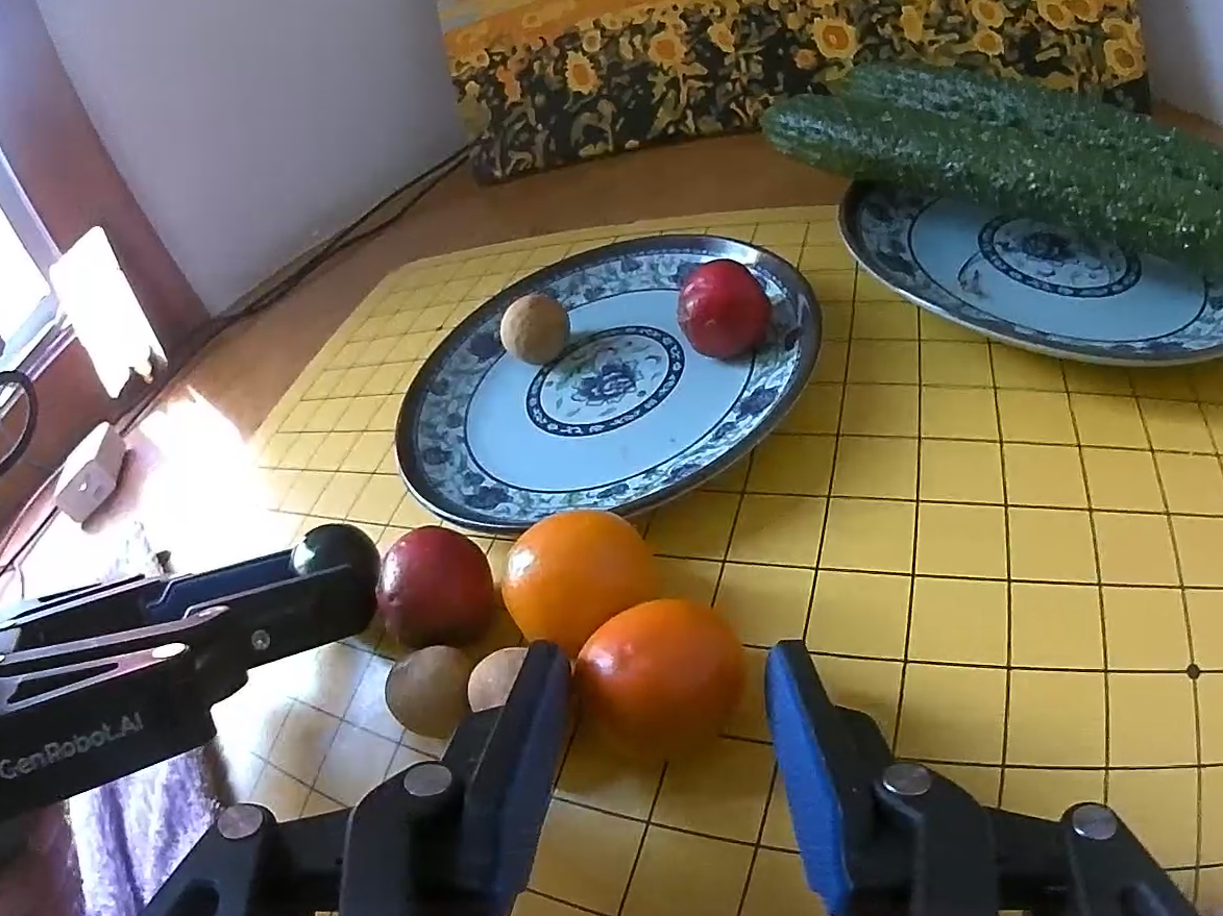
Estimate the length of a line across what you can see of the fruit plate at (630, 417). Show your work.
Actual size: about 14.3 cm
Opposite edges: (401, 472), (812, 295)
Size in pixels = sqrt((812 - 401)^2 + (472 - 295)^2) = 447 px
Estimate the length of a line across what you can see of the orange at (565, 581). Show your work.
Actual size: about 3.4 cm
Opposite edges: (513, 620), (635, 530)
Size in pixels = sqrt((635 - 513)^2 + (620 - 530)^2) = 152 px
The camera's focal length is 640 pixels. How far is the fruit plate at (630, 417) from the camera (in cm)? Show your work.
Distance = focal length * actual size / size in pixels = 640 * 14.3 / 447 = 20.5 cm
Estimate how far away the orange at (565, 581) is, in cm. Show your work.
Distance = focal length * actual size / size in pixels = 640 * 3.4 / 152 = 14.3 cm
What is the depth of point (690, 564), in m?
0.163
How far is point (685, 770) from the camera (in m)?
0.128
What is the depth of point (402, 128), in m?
0.457
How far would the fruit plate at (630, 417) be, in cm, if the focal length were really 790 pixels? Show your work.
Distance = focal length * actual size / size in pixels = 790 * 14.3 / 447 = 25.3 cm
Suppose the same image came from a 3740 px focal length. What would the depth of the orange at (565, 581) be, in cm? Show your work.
Distance = focal length * actual size / size in pixels = 3740 * 3.4 / 152 = 83.7 cm
